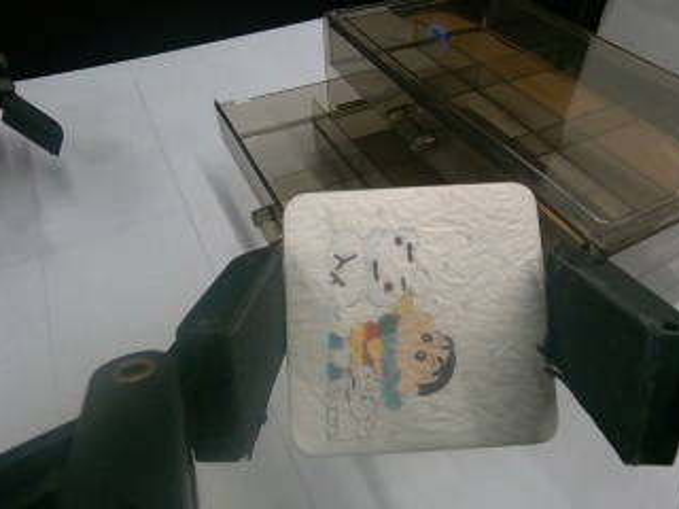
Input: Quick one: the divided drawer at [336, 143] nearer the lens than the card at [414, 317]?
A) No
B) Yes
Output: A
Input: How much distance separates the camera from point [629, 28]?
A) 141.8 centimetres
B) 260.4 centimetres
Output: A
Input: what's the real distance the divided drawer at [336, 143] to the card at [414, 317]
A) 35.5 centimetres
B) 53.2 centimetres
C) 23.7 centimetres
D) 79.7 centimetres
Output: C
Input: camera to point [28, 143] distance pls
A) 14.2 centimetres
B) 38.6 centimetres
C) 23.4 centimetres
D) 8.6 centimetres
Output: B
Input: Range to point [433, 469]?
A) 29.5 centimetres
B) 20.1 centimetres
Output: B
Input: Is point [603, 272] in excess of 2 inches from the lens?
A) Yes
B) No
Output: A
